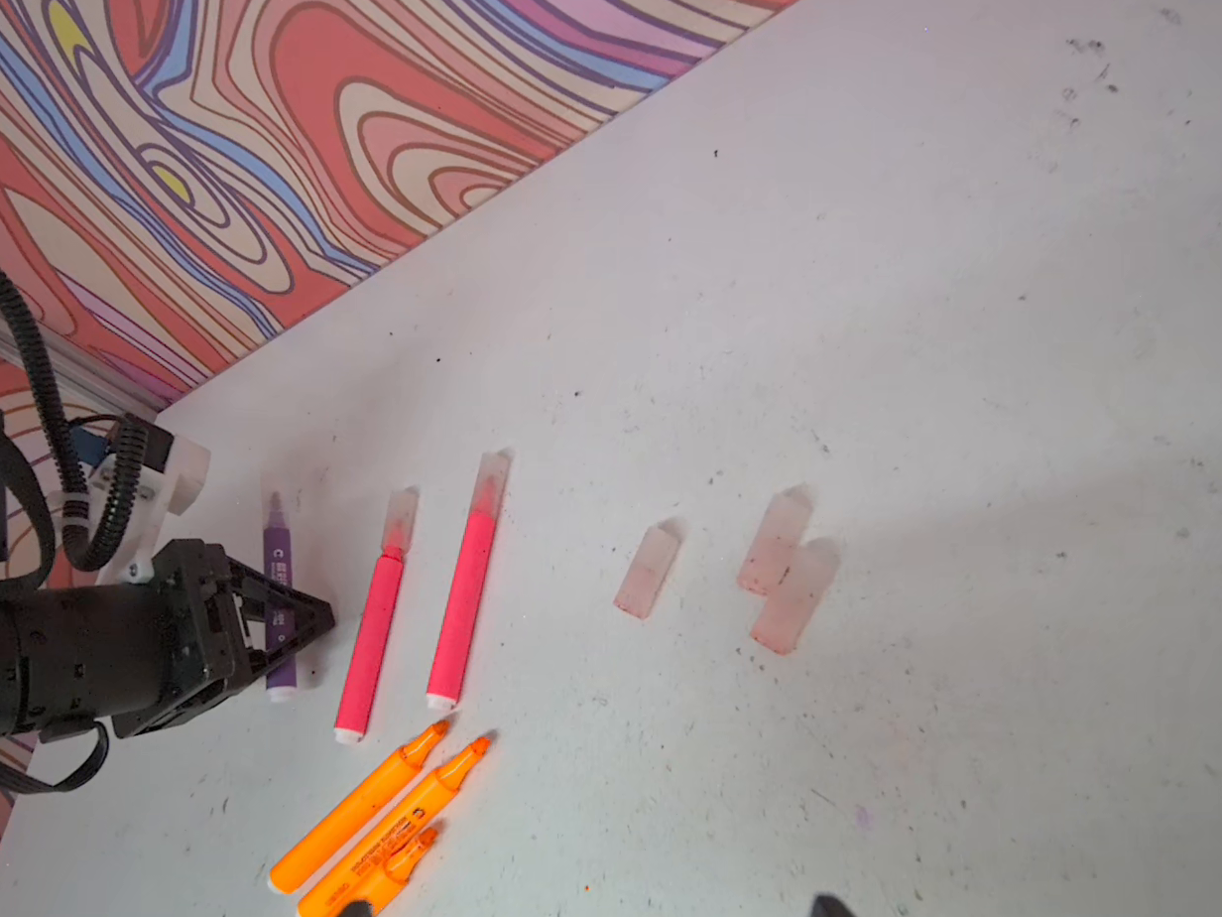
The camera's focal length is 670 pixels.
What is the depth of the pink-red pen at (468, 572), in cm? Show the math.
Physical size: about 13.6 cm
Endpoints: (440, 709), (494, 453)
Size in pixels = sqrt((494 - 440)^2 + (709 - 453)^2) = 262 px
Distance = focal length * physical size / size in pixels = 670 * 13.6 / 262 = 34.8 cm
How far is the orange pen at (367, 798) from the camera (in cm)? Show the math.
Physical size: about 12.0 cm
Endpoints: (274, 888), (450, 719)
Size in pixels = sqrt((450 - 274)^2 + (888 - 719)^2) = 244 px
Distance = focal length * physical size / size in pixels = 670 * 12.0 / 244 = 33.0 cm
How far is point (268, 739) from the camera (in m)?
0.399
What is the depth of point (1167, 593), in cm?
19.5
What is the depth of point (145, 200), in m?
0.574
